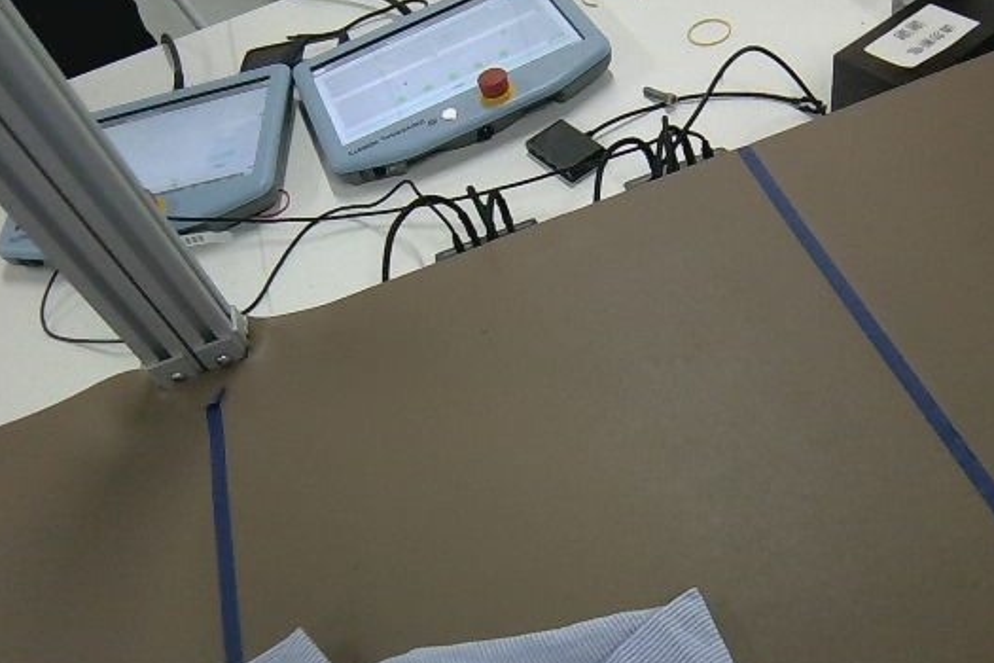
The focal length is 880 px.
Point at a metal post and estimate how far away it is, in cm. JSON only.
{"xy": [25, 135], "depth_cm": 44.1}
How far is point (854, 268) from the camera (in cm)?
53.8
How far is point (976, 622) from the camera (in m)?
0.404
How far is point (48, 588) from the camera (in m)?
0.520
